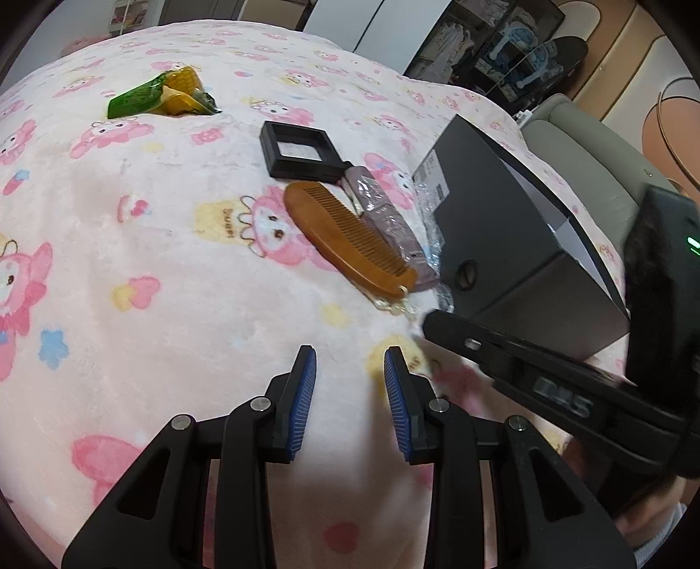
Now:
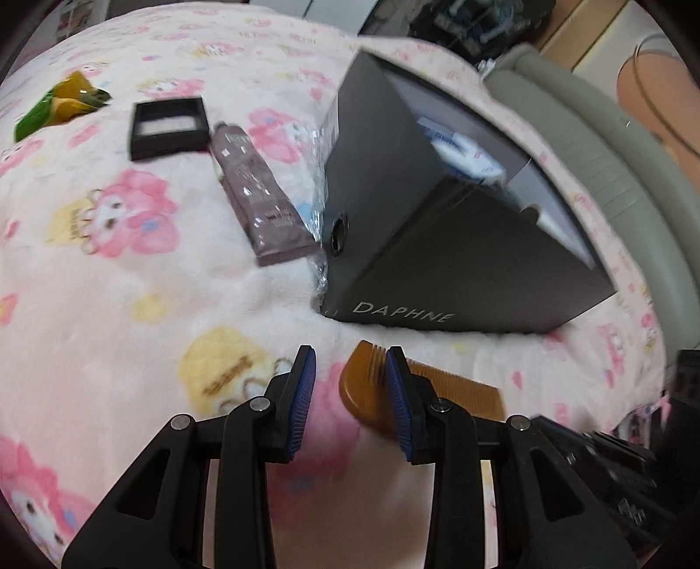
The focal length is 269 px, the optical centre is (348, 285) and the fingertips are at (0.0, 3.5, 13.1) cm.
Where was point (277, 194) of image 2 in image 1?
[410, 235]
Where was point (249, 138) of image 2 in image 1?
[376, 182]
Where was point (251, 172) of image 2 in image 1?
[390, 214]
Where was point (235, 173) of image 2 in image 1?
[377, 212]
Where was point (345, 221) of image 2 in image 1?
[474, 267]
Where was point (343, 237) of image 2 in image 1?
[471, 277]
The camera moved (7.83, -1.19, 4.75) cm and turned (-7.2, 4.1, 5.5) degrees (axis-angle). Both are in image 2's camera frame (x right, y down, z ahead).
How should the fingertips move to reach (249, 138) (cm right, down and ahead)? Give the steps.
Same point in image 1: (376, 182)
Lens distortion: too large to triangulate
Estimated depth ≈ 18.2 cm
Right of the camera ≈ -8.0 cm
Down from the camera ≈ -11.8 cm
Offset = (right, down, depth) − fingertips = (-8.0, -11.8, 18.2) − (0.0, 3.5, 13.1) = (-8.0, -15.3, 5.1) cm
Between the fingers? no
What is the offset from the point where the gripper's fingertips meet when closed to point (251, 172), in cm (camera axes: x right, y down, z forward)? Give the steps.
Same point in image 1: (390, 214)
Lens distortion: too large to triangulate
Estimated depth ≈ 16.3 cm
Right of the camera ≈ -6.6 cm
Down from the camera ≈ -7.7 cm
Offset = (right, down, depth) − fingertips = (-6.6, -7.7, 16.3) − (0.0, 3.5, 13.1) = (-6.6, -11.2, 3.2) cm
Between the fingers? no
